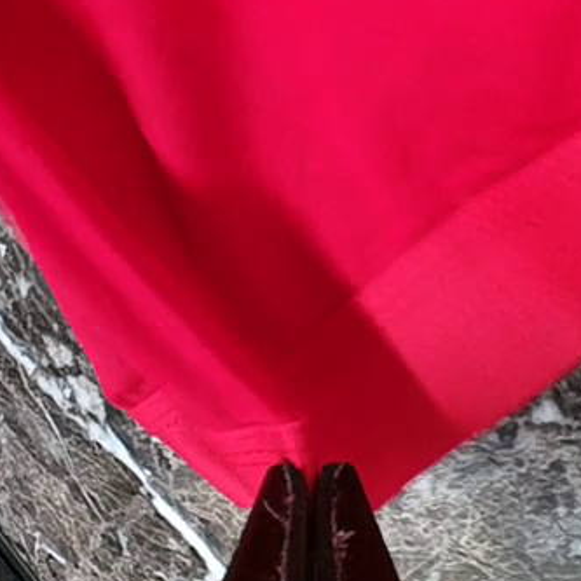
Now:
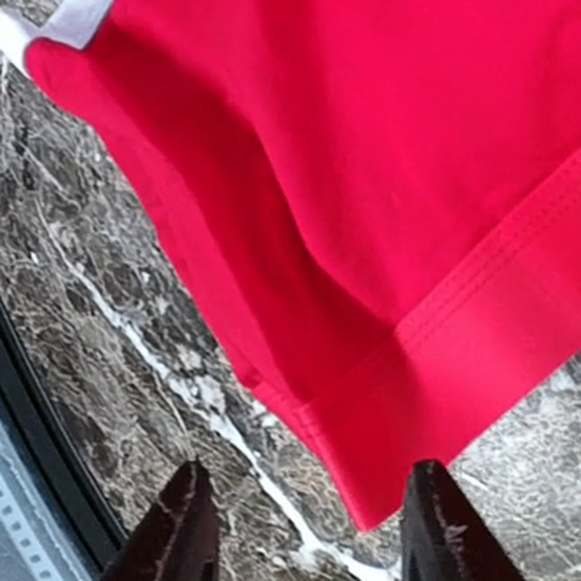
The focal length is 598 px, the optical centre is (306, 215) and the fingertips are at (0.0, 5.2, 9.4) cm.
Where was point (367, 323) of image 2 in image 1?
[273, 322]
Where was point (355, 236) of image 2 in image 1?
[257, 207]
